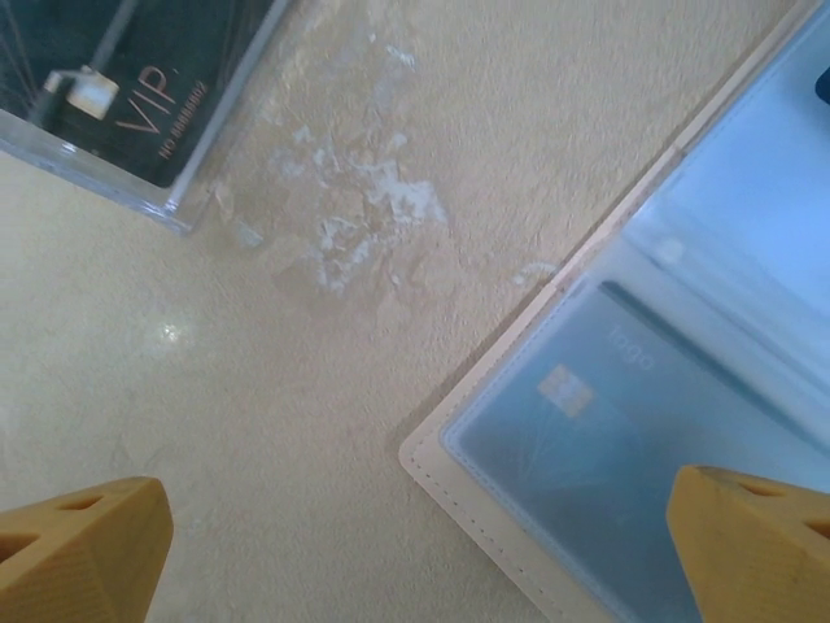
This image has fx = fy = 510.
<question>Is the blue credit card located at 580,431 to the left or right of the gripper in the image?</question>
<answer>Right</answer>
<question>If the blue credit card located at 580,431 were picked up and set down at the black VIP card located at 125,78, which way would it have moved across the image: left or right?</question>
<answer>Left</answer>
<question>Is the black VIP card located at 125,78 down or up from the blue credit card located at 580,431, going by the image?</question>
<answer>Up</answer>
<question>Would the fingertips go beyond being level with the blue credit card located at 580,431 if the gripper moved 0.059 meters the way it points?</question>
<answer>Yes</answer>
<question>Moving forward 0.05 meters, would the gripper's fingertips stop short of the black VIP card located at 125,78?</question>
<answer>Yes</answer>
